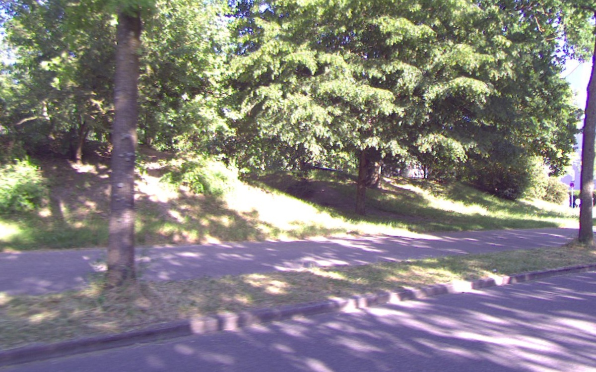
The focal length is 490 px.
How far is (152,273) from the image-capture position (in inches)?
306

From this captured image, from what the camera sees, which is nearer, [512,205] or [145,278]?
[145,278]

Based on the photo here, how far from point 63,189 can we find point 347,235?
7568mm

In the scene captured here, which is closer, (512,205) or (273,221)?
(273,221)

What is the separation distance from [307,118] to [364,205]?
7.61m

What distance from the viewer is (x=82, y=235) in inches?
409

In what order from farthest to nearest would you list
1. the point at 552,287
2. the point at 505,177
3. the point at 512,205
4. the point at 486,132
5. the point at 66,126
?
the point at 505,177 → the point at 512,205 → the point at 486,132 → the point at 66,126 → the point at 552,287

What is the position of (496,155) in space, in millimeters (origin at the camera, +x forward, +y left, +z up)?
(15965, -6383, 955)

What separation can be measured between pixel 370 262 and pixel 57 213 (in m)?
7.34

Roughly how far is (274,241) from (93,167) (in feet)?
18.7

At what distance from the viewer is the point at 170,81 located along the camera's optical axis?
50.9 ft

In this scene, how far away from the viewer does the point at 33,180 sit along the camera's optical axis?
1128 cm

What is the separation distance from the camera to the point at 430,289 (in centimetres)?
779

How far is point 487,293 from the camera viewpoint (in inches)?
303

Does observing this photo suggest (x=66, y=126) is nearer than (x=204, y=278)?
No

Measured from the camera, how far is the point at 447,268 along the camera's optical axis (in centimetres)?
924

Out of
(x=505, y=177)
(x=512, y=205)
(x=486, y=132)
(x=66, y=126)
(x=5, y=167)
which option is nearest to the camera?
(x=5, y=167)

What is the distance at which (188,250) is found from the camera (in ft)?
33.1

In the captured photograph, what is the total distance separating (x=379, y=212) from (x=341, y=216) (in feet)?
11.2

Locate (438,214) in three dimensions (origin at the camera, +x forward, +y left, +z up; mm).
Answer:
(21114, -5999, -1156)

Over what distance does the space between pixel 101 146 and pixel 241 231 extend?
5364mm

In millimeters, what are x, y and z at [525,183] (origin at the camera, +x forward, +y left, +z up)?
(32245, -14726, 137)

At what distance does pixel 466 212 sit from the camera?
22.2 m
